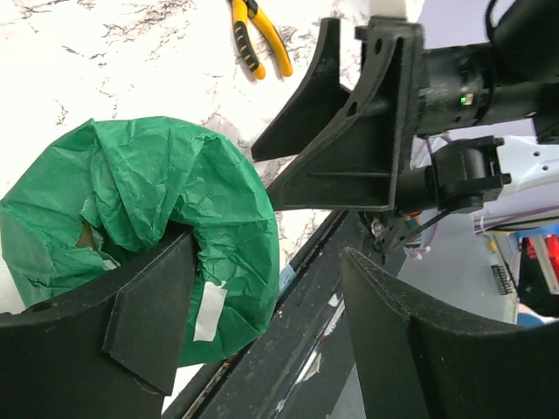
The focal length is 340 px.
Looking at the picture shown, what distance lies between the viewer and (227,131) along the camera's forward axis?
1.057 ft

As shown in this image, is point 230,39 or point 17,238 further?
point 230,39

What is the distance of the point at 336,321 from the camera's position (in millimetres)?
378

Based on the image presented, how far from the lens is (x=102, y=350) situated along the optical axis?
0.070 m

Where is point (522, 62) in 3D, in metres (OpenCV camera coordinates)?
(0.138, -0.087, 0.193)

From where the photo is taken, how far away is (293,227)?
14.15 inches

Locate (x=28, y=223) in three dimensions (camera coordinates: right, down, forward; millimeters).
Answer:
(-88, 3, 117)

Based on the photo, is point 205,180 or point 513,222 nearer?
point 205,180

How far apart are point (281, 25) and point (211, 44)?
125 millimetres

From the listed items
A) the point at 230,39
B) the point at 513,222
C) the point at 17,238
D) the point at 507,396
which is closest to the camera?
the point at 507,396

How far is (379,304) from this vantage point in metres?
0.090

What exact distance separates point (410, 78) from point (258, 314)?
137 mm

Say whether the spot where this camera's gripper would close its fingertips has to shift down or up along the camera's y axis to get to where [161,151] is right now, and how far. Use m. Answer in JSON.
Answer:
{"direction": "up", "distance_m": 0.041}

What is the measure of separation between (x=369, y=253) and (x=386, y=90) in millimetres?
298

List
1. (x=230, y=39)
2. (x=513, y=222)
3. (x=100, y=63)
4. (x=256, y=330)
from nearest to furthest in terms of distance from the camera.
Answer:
(x=256, y=330) → (x=100, y=63) → (x=230, y=39) → (x=513, y=222)

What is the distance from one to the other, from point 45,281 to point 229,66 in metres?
0.280

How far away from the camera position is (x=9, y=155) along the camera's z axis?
202 millimetres

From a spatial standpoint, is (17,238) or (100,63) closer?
(17,238)

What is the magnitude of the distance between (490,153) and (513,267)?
2.177 ft

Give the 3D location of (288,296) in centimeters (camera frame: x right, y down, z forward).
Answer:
(0.7, 8.2, 34.1)

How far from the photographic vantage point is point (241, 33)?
1.121ft

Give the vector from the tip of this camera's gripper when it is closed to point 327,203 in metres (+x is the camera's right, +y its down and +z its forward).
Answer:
(0.035, -0.025, 0.070)

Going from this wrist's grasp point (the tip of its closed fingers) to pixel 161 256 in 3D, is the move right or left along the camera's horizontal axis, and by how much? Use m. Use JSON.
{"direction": "left", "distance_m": 0.033}

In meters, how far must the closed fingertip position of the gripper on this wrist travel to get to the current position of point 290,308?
0.204

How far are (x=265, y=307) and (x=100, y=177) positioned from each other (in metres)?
0.081

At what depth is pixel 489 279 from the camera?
2.512ft

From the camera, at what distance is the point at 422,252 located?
0.547m
